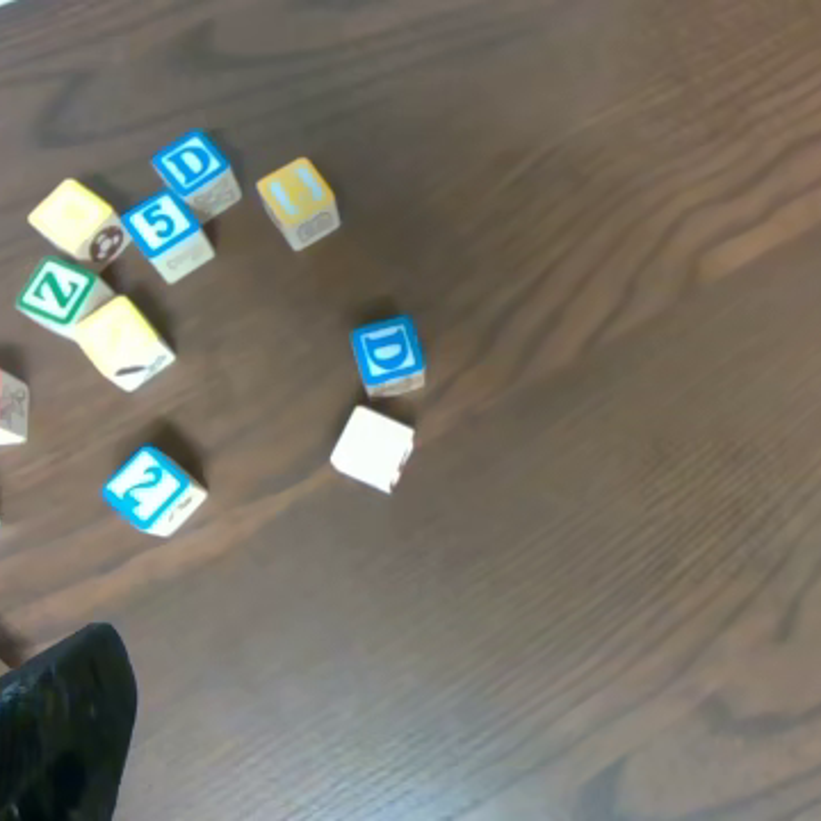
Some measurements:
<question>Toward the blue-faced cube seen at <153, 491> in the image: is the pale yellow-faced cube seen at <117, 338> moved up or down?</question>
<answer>Down.</answer>
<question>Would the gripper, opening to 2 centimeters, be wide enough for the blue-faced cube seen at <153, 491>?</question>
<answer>No.</answer>
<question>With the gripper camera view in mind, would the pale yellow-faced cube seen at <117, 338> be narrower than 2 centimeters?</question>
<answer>No.</answer>
